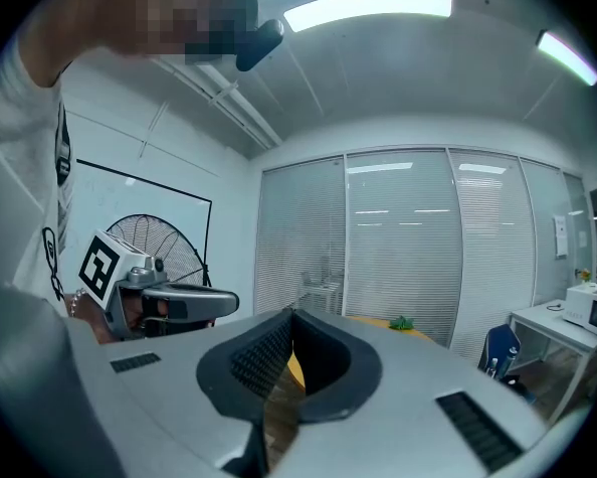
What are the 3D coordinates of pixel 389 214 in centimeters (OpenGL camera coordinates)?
(95.7, 24.7, -145.7)

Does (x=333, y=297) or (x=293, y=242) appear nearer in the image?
(x=333, y=297)

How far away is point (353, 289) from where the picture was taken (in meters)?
1.525

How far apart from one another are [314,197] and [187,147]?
1.754 metres

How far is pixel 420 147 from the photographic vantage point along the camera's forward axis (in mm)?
1322

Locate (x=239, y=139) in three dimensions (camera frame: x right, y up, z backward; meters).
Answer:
(-0.966, 1.655, -2.129)

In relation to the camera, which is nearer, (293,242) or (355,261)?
(355,261)

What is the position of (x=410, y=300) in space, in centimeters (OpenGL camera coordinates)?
(111.4, -61.2, -127.1)

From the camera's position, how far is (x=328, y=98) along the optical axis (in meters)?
1.804

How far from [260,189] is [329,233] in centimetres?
125.7

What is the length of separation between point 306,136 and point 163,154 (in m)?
1.910

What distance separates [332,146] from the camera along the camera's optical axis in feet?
5.867

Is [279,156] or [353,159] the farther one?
[279,156]

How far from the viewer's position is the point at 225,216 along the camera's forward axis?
1.979m

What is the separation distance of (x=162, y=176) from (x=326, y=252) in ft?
6.769

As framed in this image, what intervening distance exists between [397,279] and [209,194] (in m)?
2.405

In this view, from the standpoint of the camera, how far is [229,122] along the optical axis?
193.0 cm

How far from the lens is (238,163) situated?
7.016 ft

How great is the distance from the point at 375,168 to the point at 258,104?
2160mm

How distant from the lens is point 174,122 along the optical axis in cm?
125.1

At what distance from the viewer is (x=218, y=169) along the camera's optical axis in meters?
1.854
